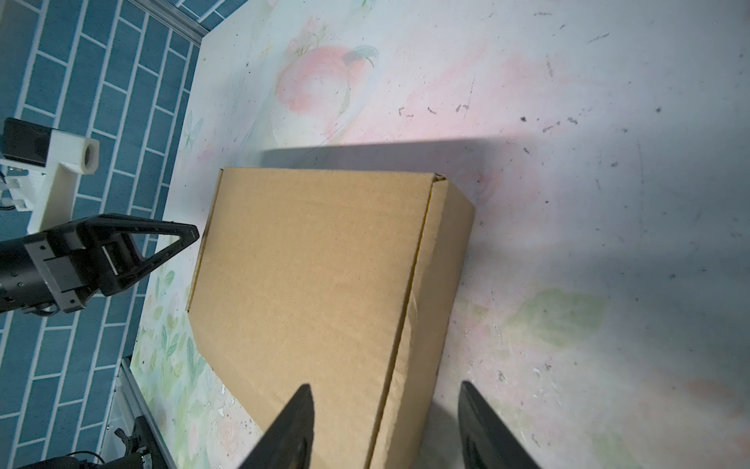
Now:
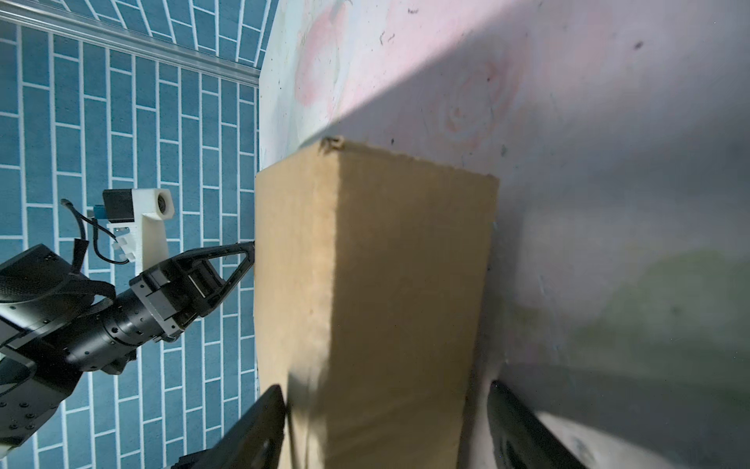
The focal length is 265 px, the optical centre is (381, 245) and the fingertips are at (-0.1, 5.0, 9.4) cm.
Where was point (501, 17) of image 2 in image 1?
[491, 149]
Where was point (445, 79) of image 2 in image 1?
[449, 166]
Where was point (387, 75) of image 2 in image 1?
[402, 138]
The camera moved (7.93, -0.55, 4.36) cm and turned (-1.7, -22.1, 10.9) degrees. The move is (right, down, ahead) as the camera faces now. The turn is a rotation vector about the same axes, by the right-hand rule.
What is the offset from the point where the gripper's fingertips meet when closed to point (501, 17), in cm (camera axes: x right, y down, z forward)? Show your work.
Same point in image 1: (491, 149)
Lens distortion: small
Corrected for the turn = (491, 149) rotated by (1.7, 22.1, -10.9) degrees = (614, 75)
Parallax in x = 614 − 501 = 113 px
Pixels from centre = 614 − 381 = 233 px
Depth = (focal length × move right − pixels from centre × move ahead) ÷ parallax = (265 × 7.93 − 233 × 4.36) ÷ 113 = (2101.45 − 1015.88) ÷ 113 = 1085.57 ÷ 113 = 9.6 cm
Right of the camera ≈ 4.3 cm
Down from the camera ≈ -7.7 cm
From the fingertips = (right, down, depth) − fingertips = (4.3, -7.7, 9.6) − (-0.1, 5.0, 9.4) = (4.4, -12.7, 0.2) cm
Is that point where the fingertips would close? no
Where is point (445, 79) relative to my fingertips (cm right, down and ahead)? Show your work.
Same point in image 1: (449, 166)
Lens distortion: small
Corrected for the turn = (449, 166) rotated by (1.7, 22.1, -10.9) degrees = (555, 116)
Parallax in x = 555 − 445 = 110 px
Pixels from centre = 555 − 381 = 174 px
Depth = (focal length × move right − pixels from centre × move ahead) ÷ parallax = (265 × 7.93 − 174 × 4.36) ÷ 110 = (2101.45 − 758.64) ÷ 110 = 1342.81 ÷ 110 = 12.2 cm
Right of the camera ≈ 2.9 cm
Down from the camera ≈ -7.2 cm
From the fingertips = (right, down, depth) − fingertips = (2.9, -7.2, 12.2) − (-0.1, 5.0, 9.4) = (3.0, -12.2, 2.8) cm
Is that point where the fingertips would close? no
